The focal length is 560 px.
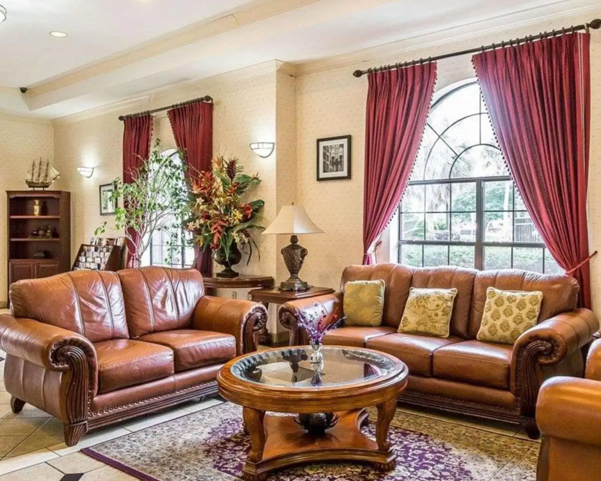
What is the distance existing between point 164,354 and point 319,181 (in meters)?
2.74

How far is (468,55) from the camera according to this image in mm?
4839

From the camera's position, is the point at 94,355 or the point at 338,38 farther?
the point at 338,38

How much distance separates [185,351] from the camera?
13.4 feet

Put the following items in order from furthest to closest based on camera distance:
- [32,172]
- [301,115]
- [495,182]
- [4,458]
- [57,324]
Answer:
[32,172]
[301,115]
[495,182]
[57,324]
[4,458]

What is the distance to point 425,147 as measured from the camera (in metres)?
5.31

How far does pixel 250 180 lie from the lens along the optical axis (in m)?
6.23

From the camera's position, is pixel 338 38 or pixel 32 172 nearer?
pixel 338 38

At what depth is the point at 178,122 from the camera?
23.4 ft

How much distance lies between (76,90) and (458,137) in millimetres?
5286

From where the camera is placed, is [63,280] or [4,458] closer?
[4,458]

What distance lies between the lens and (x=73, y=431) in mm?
3494

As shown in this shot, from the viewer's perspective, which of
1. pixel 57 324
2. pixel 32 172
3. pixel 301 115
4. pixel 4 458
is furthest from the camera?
pixel 32 172

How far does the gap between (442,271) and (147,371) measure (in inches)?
94.0

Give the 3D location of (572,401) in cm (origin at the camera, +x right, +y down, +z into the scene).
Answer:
(105, 62, 203)

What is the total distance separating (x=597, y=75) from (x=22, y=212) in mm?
8777

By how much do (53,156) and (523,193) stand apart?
8.15 m

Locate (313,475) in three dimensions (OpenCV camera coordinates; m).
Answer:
(0.07, 1.24, 2.91)

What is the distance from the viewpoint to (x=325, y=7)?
4.75 metres

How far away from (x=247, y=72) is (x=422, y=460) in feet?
15.3

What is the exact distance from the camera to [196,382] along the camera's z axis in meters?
4.13

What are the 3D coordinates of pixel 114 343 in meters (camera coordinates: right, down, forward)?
(-1.30, 0.74, 4.14)

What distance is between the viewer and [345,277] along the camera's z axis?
5.05 m
